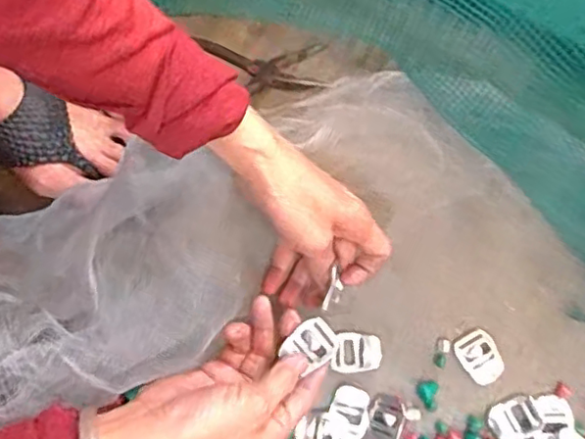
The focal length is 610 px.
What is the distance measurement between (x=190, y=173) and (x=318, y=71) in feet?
0.521

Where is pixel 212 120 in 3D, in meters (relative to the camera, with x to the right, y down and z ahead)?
(-0.046, -0.056, 0.348)

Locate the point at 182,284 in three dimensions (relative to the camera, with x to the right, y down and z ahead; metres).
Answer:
(-0.069, 0.041, 0.386)

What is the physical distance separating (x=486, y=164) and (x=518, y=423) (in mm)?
197

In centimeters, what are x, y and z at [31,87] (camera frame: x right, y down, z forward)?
(-19.5, -9.9, 45.9)

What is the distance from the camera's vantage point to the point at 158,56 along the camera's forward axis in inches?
12.99

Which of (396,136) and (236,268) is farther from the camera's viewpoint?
(396,136)

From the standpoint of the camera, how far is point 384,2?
0.521 meters

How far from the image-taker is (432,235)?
0.480m

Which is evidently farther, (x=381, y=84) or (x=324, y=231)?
(x=381, y=84)

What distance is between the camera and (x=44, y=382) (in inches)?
14.32

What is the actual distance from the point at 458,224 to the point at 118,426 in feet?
0.939

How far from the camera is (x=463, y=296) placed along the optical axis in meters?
0.484

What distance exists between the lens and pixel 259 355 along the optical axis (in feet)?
1.368

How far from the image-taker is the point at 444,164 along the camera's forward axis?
1.525 ft

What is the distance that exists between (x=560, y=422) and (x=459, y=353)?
8.9 cm

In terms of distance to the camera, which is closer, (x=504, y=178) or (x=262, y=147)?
(x=262, y=147)

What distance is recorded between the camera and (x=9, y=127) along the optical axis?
44.4cm

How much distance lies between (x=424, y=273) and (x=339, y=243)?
84mm

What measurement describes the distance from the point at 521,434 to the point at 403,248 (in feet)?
0.536

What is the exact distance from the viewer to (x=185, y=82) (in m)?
0.338
